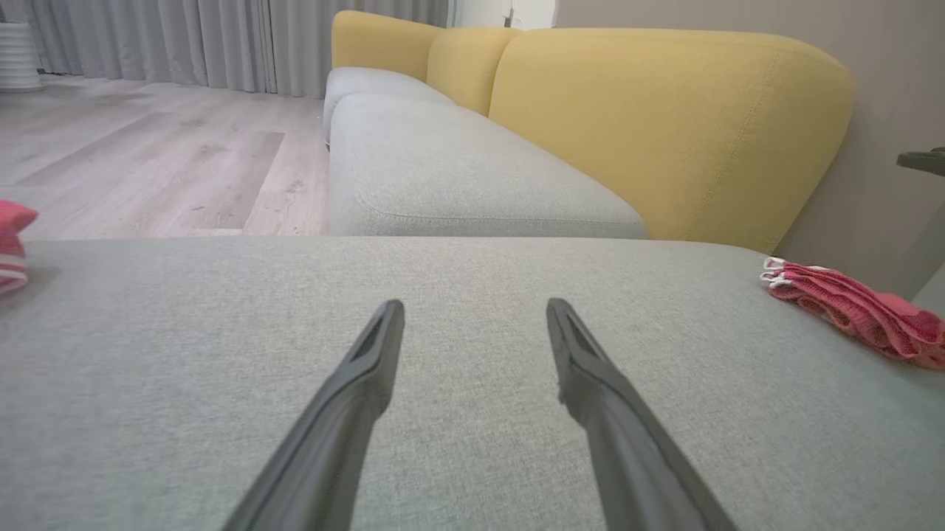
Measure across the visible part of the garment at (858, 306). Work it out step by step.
Physical span ≈ 4.8 cm
Edges: (846, 333), (868, 287)
Span in the image = √((868 − 846)² + (333 − 287)²) = 51 px
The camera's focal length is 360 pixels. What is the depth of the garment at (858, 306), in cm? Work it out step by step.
Distance from the camera = focal length × physical span / span in the image = 360 × 4.8 / 51 = 33.9 cm
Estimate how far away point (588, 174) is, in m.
0.925
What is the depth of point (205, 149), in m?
1.579
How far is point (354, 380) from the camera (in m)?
0.077
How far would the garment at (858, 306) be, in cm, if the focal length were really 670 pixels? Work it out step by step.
Distance from the camera = focal length × physical span / span in the image = 670 × 4.8 / 51 = 63.1 cm
